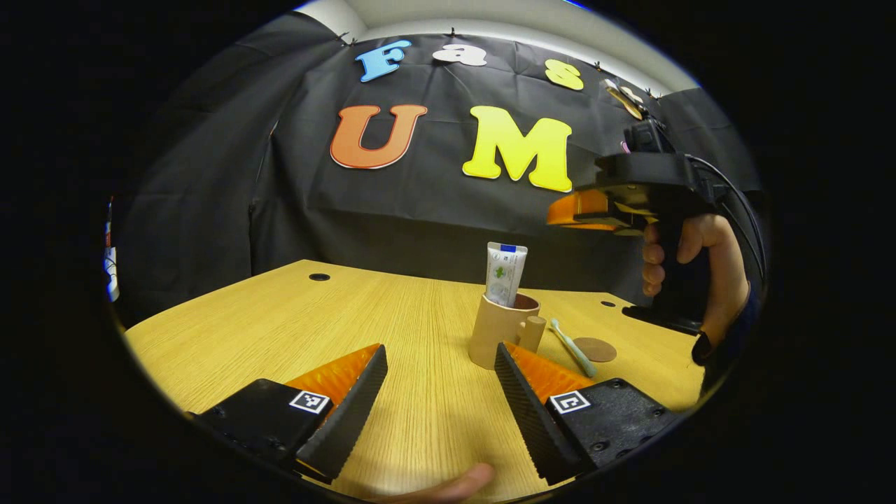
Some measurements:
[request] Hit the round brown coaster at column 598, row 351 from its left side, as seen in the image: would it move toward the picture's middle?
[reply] No
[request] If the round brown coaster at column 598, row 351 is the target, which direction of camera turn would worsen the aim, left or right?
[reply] Left
